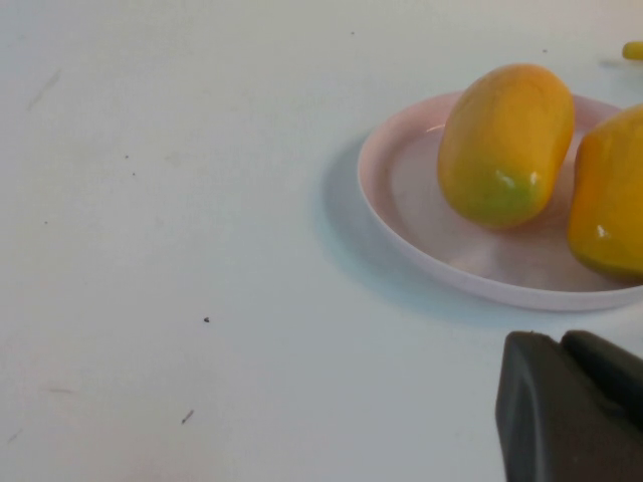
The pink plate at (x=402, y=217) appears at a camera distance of 33.7cm.
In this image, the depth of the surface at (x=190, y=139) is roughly 40.7cm.
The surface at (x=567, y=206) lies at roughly 33.3cm from the camera.
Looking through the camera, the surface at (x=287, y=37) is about 52.7cm away.
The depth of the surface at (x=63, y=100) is 44.9cm.
